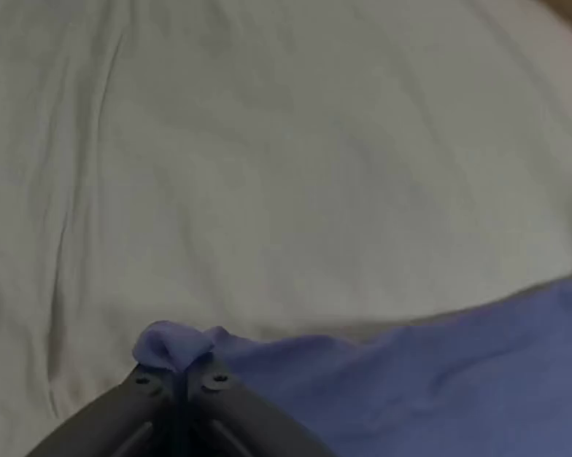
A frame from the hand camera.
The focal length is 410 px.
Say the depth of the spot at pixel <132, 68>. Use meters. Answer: about 0.313 m
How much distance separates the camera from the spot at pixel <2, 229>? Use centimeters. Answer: about 20.9 cm
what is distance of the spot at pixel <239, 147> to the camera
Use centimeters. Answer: about 28.4 cm
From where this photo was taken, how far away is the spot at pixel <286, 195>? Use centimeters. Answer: about 26.8 cm
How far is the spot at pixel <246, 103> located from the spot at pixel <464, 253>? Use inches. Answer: about 7.6 in
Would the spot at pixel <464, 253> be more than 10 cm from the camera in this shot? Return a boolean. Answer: true
